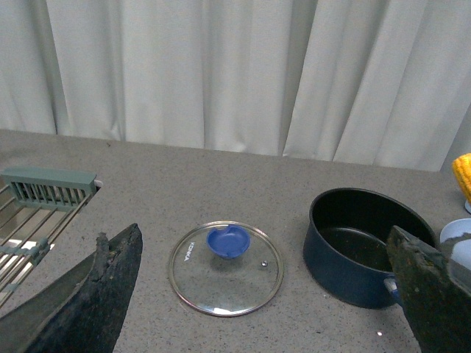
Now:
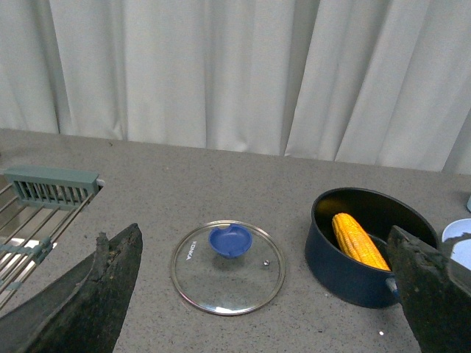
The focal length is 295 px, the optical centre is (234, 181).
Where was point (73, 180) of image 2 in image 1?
[71, 181]
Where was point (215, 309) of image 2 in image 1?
[213, 310]
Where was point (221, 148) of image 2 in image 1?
[219, 149]
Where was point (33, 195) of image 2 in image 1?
[30, 197]
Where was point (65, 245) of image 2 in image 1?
[63, 247]
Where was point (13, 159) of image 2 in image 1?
[10, 160]
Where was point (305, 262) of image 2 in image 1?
[304, 263]
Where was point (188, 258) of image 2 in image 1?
[186, 259]
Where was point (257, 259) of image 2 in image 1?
[256, 260]
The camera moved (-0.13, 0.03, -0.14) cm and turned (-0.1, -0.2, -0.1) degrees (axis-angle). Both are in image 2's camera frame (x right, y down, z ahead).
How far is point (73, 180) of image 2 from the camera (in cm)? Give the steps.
Match in image 1: (71, 181)
Lens distortion: small
Without the rotation = (71, 181) rotated by (0.1, 0.2, 0.1) degrees = (72, 180)
Parallax in x = 72 - 73 = -1 px, too small to triangulate
Estimated depth ≈ 60.1 cm
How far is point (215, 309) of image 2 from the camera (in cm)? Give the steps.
Match in image 1: (213, 310)
Lens distortion: small
Without the rotation = (213, 310) rotated by (0.1, 0.2, 0.1) degrees = (214, 309)
Parallax in x = 214 - 215 = -1 px, too small to triangulate
Estimated depth ≈ 37.9 cm
